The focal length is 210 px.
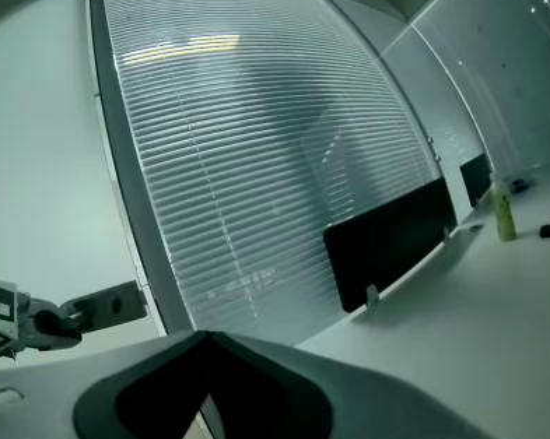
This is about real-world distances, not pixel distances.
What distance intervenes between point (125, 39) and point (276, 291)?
894 mm

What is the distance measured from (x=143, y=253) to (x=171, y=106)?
1.291ft

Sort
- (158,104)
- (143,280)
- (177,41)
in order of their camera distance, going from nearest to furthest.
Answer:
(143,280)
(158,104)
(177,41)

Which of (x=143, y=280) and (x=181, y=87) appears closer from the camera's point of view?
(x=143, y=280)

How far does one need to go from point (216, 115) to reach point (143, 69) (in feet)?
0.887

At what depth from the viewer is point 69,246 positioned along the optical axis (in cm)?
31.9

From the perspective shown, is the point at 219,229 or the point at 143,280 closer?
the point at 143,280

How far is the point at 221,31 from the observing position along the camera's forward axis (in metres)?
0.601

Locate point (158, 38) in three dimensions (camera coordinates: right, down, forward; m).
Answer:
(-0.332, -0.607, 0.494)

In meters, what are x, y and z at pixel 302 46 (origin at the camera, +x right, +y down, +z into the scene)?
(0.153, -0.690, 0.744)

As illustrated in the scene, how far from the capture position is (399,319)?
466mm

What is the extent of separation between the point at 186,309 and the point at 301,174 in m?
0.462

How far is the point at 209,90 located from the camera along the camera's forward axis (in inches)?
20.96

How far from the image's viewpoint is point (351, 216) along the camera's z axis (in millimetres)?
657

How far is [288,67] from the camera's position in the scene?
2.230ft

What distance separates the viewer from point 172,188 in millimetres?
444

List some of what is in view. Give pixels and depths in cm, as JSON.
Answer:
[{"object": "handle", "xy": [111, 304], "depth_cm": 27.2}]

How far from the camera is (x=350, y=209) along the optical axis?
659mm
